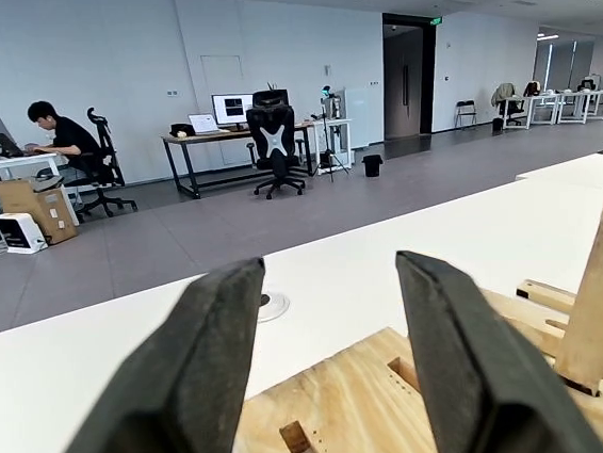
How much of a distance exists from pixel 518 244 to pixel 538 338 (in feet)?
0.882

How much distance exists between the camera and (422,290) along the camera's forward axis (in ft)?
0.244

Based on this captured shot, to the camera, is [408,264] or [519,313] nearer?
[408,264]

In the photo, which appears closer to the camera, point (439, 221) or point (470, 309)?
point (470, 309)

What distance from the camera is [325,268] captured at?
45.6cm

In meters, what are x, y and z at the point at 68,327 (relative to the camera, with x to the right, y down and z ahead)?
(-0.262, 0.115, 0.368)

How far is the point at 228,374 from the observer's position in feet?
0.225

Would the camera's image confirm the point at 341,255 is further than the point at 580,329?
Yes

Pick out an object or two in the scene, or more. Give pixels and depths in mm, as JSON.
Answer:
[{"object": "seat board", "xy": [348, 427], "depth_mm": 181}]

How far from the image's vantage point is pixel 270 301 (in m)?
0.382

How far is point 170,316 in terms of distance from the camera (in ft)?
0.214

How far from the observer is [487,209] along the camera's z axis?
2.035 feet

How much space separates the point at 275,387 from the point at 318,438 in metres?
0.046

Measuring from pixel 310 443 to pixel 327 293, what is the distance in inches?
8.81

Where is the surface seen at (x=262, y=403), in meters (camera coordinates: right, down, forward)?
(-0.025, 0.114, 0.201)

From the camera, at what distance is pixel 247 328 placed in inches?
3.28

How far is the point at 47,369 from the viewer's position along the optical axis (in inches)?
12.05

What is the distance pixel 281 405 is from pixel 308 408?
1.7 centimetres
